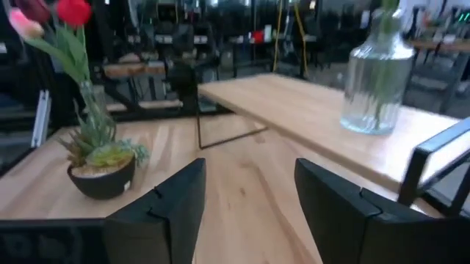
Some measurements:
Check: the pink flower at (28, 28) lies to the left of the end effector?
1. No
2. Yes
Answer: 2.
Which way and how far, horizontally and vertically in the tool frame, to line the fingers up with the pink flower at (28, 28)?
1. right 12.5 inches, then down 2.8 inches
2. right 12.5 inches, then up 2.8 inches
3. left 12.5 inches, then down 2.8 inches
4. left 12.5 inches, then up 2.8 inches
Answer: 4.
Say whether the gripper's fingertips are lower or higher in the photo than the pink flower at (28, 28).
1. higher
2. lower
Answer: 2.
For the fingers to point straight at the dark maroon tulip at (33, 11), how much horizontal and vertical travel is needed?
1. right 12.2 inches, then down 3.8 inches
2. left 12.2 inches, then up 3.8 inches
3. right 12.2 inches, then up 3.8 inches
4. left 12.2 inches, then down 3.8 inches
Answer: 2.
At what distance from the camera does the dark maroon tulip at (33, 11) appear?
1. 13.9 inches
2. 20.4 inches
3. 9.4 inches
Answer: 1.
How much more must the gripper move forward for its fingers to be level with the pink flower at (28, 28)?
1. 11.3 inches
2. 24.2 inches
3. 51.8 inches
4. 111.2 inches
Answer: 1.
